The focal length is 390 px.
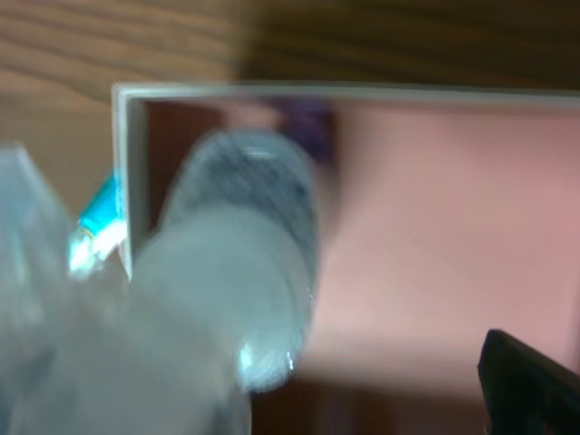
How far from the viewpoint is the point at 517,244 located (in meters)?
0.193

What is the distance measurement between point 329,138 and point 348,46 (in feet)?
0.148

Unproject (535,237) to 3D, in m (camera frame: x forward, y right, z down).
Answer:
(0.191, 0.123, 0.010)

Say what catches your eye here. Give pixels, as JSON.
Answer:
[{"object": "bottle", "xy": [239, 253]}]

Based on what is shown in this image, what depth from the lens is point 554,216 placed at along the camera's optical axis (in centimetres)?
18.8

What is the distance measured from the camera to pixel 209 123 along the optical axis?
0.204m

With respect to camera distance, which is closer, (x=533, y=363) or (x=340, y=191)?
(x=533, y=363)

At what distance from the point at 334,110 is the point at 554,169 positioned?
11.0 cm

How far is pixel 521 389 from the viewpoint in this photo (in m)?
0.076

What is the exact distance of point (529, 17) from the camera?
0.570 feet

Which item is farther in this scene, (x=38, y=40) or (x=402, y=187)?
(x=38, y=40)

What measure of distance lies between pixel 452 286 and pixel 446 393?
0.063 meters

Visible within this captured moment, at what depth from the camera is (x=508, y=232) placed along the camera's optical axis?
193 millimetres

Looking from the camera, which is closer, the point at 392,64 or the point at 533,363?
the point at 533,363

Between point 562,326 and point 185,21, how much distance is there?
0.820 ft

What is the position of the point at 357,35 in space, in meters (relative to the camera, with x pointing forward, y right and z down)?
(0.188, 0.033, -0.088)

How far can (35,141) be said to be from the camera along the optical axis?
0.756 ft

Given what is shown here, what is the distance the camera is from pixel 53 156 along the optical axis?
0.756 feet
